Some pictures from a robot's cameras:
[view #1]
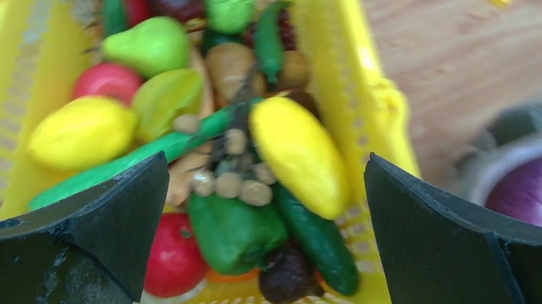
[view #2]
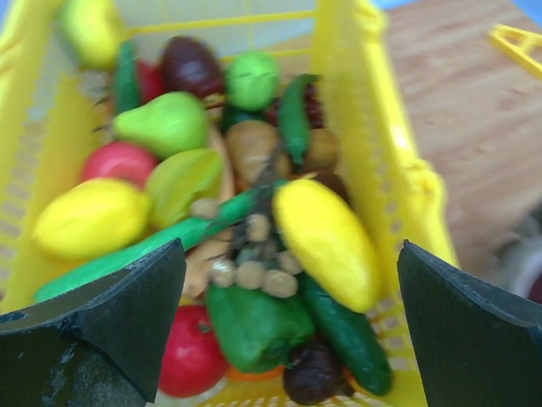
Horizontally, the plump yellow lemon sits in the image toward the left.
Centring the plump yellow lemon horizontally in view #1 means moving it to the right.
